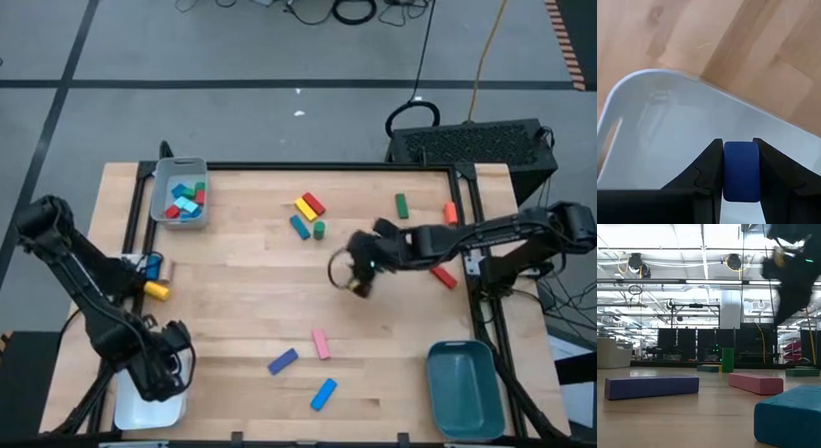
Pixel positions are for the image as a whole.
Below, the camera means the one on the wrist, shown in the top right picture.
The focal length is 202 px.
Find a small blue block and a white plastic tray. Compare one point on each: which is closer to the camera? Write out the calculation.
Small blue block: pixel (741, 171), depth ~ 8.2 cm
White plastic tray: pixel (659, 118), depth ~ 17.9 cm
Depths: 8.2 < 17.9
Closer: small blue block
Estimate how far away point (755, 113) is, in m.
0.187
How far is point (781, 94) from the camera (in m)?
0.186
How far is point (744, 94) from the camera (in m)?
0.182
